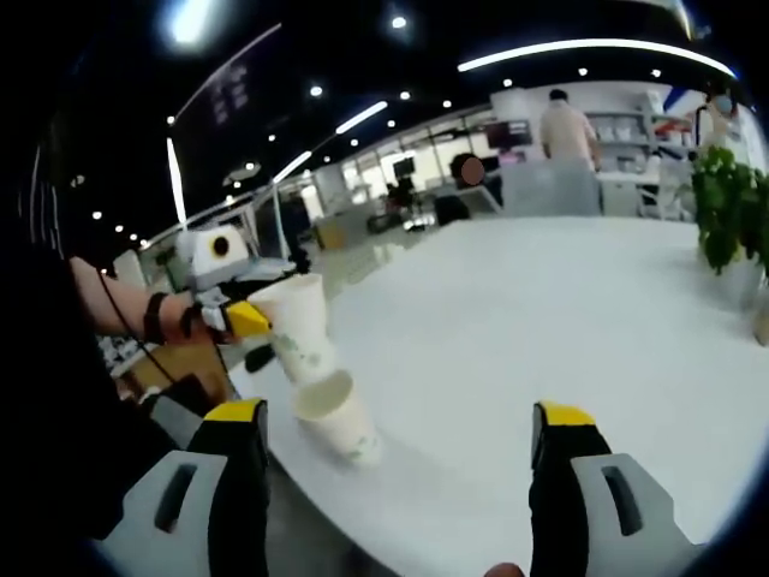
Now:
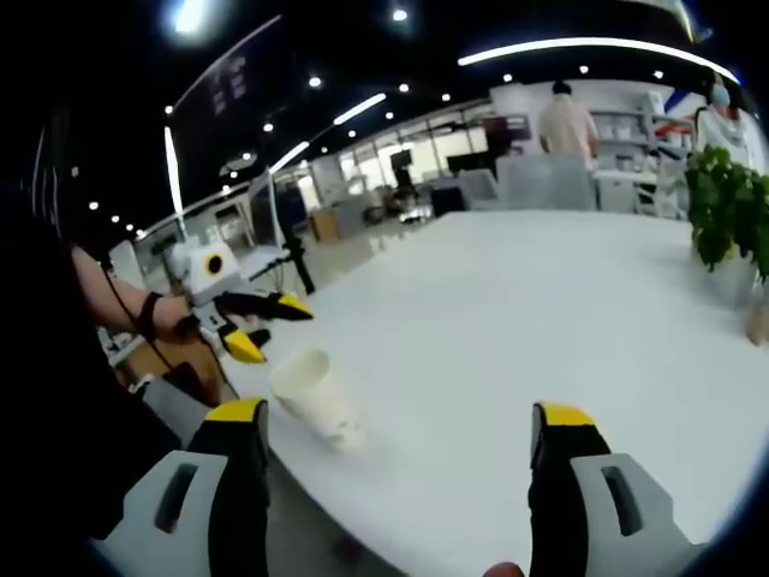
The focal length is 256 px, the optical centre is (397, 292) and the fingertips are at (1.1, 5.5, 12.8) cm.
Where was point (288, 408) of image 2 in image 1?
[300, 426]
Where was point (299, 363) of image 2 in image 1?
[309, 378]
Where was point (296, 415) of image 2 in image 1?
[308, 433]
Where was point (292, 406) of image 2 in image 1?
[304, 425]
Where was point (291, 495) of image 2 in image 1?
[299, 509]
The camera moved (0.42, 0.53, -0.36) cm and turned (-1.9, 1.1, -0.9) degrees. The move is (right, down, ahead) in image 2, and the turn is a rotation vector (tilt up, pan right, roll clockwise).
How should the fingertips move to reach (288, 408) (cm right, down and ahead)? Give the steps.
Match in image 1: (300, 426)
Lens distortion: too large to triangulate
Depth by eye ≈ 21.3 cm
Right of the camera ≈ -10.5 cm
Down from the camera ≈ 11.2 cm
Offset = (right, down, depth) - fingertips = (-10.5, 11.2, 21.3) - (1.1, 5.5, 12.8) = (-11.6, 5.7, 8.5) cm
Would closing now pinch that exact spot? no
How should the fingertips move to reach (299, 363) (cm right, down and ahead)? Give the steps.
Match in image 1: (309, 378)
Lens distortion: small
With the camera's turn undone = (309, 378) rotated by (1.9, -1.1, 0.9) degrees = (303, 368)
Shift in y = 368 - 363 = 5 px, too small to triangulate
Depth by eye ≈ 26.1 cm
Right of the camera ≈ -10.8 cm
Down from the camera ≈ 7.9 cm
Offset = (right, down, depth) - fingertips = (-10.8, 7.9, 26.1) - (1.1, 5.5, 12.8) = (-11.9, 2.4, 13.3) cm
Would closing now pinch that exact spot? no
